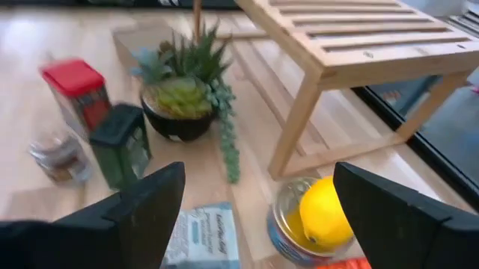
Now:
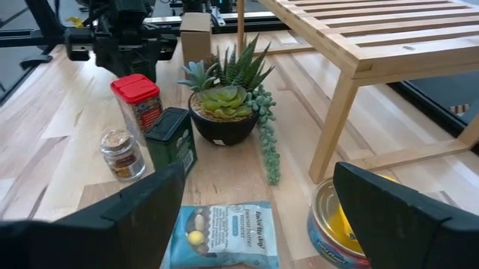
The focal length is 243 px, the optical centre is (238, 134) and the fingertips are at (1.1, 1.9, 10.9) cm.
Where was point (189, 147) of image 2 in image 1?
[143, 146]
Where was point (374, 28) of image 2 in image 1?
[337, 29]
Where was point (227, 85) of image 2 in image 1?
[184, 77]
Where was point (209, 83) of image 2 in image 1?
[164, 74]
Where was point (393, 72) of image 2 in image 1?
[354, 79]
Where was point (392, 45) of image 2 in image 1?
[353, 50]
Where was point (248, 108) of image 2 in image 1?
[207, 103]
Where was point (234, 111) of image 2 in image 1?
[193, 107]
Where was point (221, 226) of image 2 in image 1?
[181, 235]
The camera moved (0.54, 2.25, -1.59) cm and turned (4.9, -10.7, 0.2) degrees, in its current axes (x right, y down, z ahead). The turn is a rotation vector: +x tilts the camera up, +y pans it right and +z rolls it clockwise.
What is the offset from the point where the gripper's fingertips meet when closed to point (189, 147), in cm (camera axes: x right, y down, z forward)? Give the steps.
In image 1: (143, 146)
Lens distortion: small
Without the rotation = (143, 146) rotated by (-4.9, 10.7, -0.2) degrees = (192, 166)
Parallax in y = 166 - 147 = 19 px
Pixels from centre = 166 - 134 = 32 px
Depth = (focal length · move down - pixels from centre · move ahead) / parallax = (243 · 2.25 - 32 · (-1.59)) / 19 = (546.75 - (-50.88)) / 19 = 597.63 / 19 = 31.5 cm
Right of the camera = (x - centre x) · depth / focal length = (189 - 238) · 31.5 / 243 = -6.4 cm
Down from the camera = (y - centre y) · depth / focal length = (147 - 134) · 31.5 / 243 = 1.7 cm
Offset = (right, down, depth) - fingertips = (-6.4, 1.7, 31.5) - (1.1, 1.9, 10.9) = (-7.5, -0.2, 20.6) cm
Between the fingers? no
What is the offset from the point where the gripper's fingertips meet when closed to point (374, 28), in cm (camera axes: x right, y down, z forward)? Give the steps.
In image 1: (337, 29)
Lens distortion: small, but the shift is too small to rely on once the turn is undone
Depth ≈ 25.4 cm
Right of the camera ≈ 14.4 cm
Down from the camera ≈ -11.3 cm
Offset = (right, down, depth) - fingertips = (14.4, -11.3, 25.4) - (1.1, 1.9, 10.9) = (13.3, -13.2, 14.5) cm
Between the fingers? no
